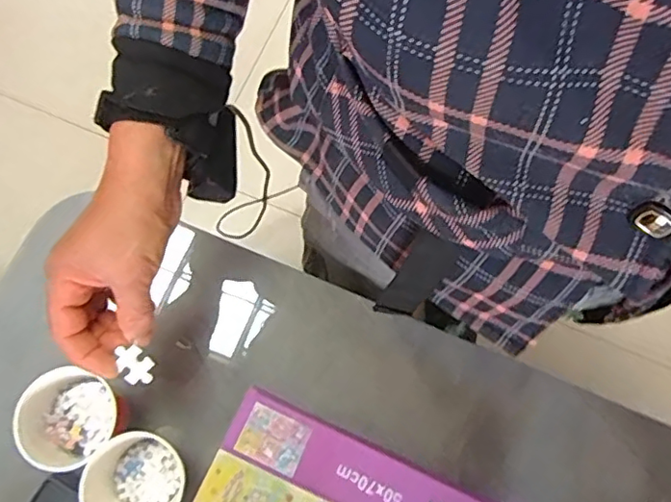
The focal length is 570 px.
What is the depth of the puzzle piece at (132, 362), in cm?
37.6
